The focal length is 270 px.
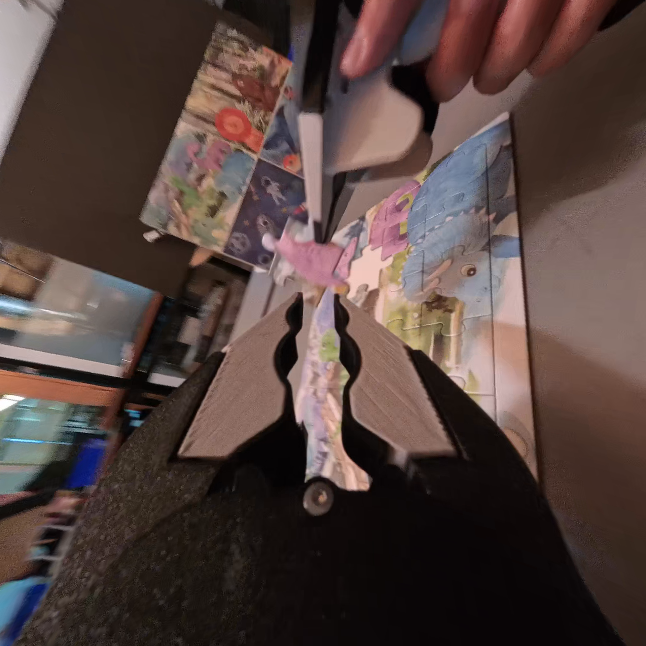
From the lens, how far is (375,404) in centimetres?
7.5

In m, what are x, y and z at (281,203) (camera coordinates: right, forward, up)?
(-0.062, 0.403, 0.178)

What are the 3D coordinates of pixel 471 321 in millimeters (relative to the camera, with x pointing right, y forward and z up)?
(90, 164, 1)

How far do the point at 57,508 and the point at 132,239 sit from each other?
2.00m

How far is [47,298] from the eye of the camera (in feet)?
9.97

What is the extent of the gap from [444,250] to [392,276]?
4.8cm

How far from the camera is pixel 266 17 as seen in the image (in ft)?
4.17

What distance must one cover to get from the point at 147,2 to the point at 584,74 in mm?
569

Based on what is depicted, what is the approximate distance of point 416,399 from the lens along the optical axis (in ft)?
0.25

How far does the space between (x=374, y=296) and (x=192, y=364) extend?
3.91m

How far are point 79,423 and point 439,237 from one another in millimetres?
4542

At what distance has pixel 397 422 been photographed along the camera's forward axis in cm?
7.1

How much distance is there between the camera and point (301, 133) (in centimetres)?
13.6

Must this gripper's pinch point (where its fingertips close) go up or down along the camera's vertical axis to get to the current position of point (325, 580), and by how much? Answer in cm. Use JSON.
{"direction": "down", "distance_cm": 5.4}

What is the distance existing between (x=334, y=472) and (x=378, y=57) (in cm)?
25.3

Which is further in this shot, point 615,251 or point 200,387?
point 615,251

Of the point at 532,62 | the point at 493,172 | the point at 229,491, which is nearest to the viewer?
the point at 229,491

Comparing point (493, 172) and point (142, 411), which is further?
point (142, 411)

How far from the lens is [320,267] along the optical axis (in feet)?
0.57

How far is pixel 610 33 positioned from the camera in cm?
15.0

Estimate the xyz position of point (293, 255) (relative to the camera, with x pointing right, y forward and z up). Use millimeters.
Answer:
(-20, 177, 44)

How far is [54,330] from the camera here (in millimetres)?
3040

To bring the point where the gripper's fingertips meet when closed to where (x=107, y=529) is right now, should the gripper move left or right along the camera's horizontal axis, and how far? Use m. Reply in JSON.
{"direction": "left", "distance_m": 0.040}

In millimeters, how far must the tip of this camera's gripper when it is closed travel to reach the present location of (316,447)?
156

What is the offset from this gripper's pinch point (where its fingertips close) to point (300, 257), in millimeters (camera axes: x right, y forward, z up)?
(-15, 24, 28)

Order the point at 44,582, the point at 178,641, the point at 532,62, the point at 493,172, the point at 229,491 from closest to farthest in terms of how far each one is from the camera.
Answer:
the point at 178,641 → the point at 229,491 → the point at 532,62 → the point at 493,172 → the point at 44,582
